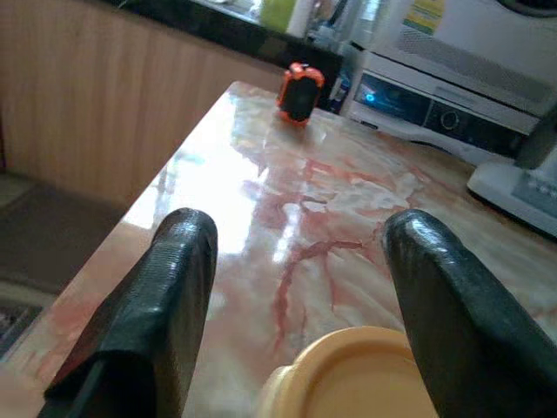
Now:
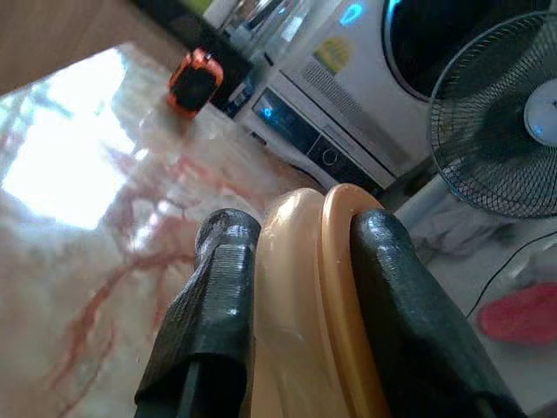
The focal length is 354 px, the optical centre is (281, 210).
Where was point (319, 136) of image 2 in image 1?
[432, 102]
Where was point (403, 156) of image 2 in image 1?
[542, 90]
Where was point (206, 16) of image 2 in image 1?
[289, 32]
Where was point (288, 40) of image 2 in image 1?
[371, 19]
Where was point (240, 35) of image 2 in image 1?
[324, 34]
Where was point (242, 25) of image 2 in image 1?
[323, 25]
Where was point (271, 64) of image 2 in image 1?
[362, 49]
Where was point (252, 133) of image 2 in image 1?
[362, 122]
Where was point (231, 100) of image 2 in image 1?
[331, 98]
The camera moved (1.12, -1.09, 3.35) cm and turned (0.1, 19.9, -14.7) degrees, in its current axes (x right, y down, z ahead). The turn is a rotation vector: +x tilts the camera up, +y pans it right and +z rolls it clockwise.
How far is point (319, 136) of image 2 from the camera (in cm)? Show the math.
In image 1: (432, 102)
Lens distortion: small
Corrected for the turn = (432, 102) rotated by (-0.1, -19.9, 14.7) degrees = (322, 135)
Shift in x = 322 - 319 = 3 px, too small to triangulate
Depth by eye: about 88.5 cm
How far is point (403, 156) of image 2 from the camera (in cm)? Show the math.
In image 1: (542, 90)
Lens distortion: small
Corrected for the turn = (542, 90) rotated by (-0.1, -19.9, 14.7) degrees = (404, 155)
Shift in x = 404 - 403 = 1 px, too small to triangulate
Depth by eye: about 94.1 cm
